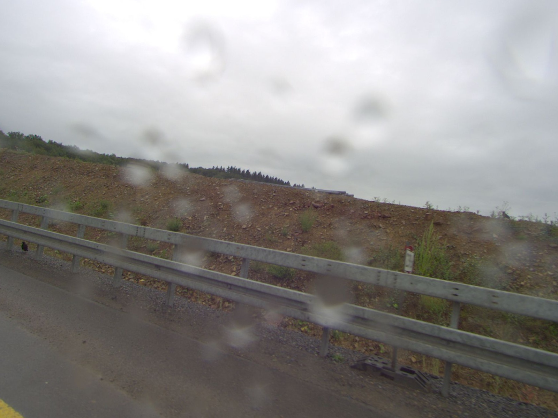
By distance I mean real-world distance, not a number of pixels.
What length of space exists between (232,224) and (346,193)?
4.98 metres

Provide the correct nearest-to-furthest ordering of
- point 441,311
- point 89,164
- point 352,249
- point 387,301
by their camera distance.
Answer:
point 441,311 → point 387,301 → point 352,249 → point 89,164

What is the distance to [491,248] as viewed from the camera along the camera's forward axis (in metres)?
9.94

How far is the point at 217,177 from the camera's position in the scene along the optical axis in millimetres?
17550

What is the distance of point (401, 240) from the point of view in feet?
35.9

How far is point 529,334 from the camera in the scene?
752 centimetres

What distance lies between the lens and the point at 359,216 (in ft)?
40.4

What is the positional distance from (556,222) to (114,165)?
70.6 feet

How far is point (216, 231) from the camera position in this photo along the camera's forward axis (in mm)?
12619

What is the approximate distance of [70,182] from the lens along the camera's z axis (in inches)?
777

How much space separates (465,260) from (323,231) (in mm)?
4297

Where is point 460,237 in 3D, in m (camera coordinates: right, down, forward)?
(5.39, 0.82, 10.55)

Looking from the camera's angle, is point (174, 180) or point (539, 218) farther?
point (174, 180)

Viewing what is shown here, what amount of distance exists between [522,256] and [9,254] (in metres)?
12.6

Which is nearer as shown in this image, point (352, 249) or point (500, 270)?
point (500, 270)

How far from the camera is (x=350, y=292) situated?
360 inches

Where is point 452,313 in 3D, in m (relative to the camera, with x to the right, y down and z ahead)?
(3.84, 2.24, 7.81)

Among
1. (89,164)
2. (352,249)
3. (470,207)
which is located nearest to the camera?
(352,249)

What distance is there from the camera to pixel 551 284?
28.1ft

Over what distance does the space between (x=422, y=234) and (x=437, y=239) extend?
44cm

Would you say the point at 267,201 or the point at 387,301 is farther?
the point at 267,201

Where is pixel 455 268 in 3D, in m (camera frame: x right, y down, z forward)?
(4.77, 1.54, 9.53)

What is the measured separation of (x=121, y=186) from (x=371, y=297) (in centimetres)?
1458
